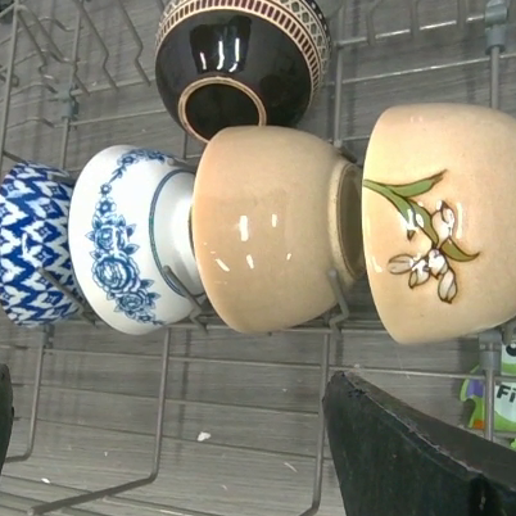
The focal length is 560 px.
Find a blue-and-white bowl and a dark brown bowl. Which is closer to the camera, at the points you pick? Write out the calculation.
Blue-and-white bowl: at (27, 227), depth: about 33.6 cm
Dark brown bowl: at (239, 48), depth: about 30.4 cm
Depths: 30.4 < 33.6
Answer: dark brown bowl
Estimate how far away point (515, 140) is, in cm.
22.2
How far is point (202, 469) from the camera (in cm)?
39.2
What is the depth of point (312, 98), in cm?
33.6
